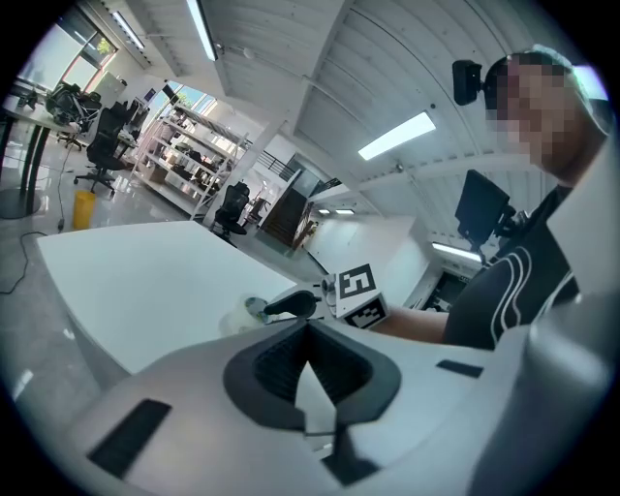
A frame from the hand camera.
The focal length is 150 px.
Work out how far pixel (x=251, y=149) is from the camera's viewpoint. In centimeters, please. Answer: 251.8 centimeters
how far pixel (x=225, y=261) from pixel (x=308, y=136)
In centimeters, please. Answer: 333.3 centimeters
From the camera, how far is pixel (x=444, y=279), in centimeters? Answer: 350.7 centimeters
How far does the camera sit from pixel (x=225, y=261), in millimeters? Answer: 487 millimeters
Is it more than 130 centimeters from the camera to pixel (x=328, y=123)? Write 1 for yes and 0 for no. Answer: 1
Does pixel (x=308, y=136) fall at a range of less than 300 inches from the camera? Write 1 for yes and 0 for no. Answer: 1
